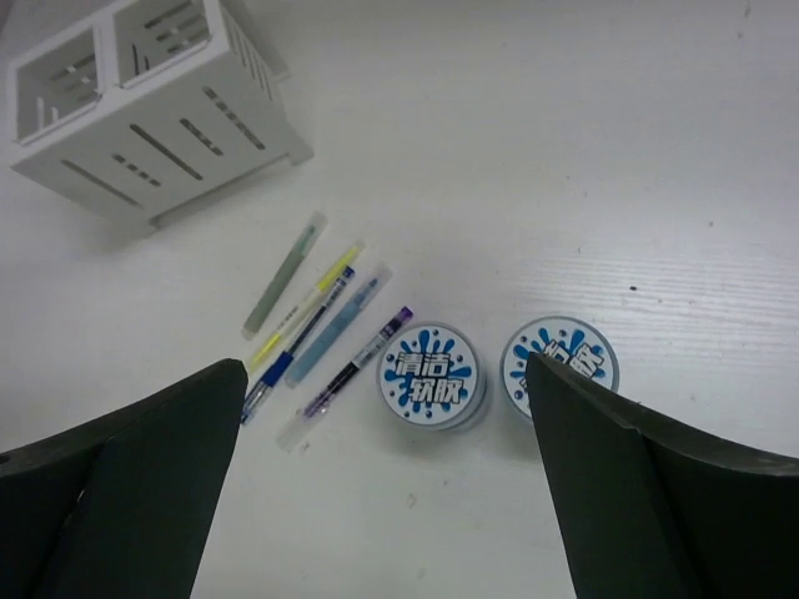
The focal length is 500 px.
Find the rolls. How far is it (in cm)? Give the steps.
Location: (432, 374)
Edge pixels: (419, 326), (441, 429)
Size in pixels = √((441 − 419)² + (429 − 326)²) = 105 px
Actual size ≈ 6.2 cm
Distance from the camera = focal length × actual size / size in pixels = 500 × 6.2 / 105 = 29.5 cm
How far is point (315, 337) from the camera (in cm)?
39.5
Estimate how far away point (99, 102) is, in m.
0.344
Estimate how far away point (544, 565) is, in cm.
30.8
